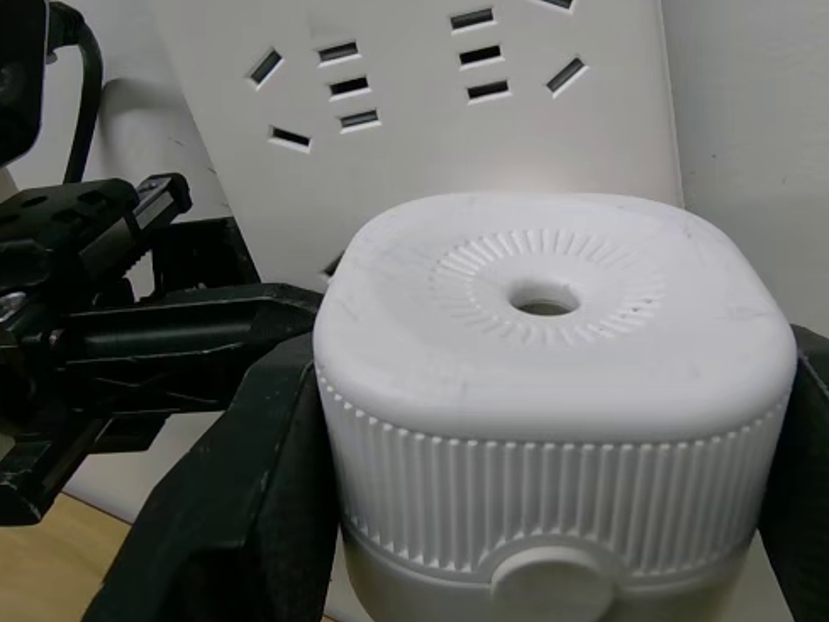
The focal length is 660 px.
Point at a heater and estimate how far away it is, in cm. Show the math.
Position in the image: (548, 355)
Opposite edges: (329, 434), (778, 434)
Size in pixels = 778 - 329 = 449 px
Real size ≈ 4.9 cm
Distance = focal length × real size / size in pixels = 660 × 4.9 / 449 = 7.2 cm
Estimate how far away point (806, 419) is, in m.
0.075
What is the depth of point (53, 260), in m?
0.132
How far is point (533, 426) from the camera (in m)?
0.064
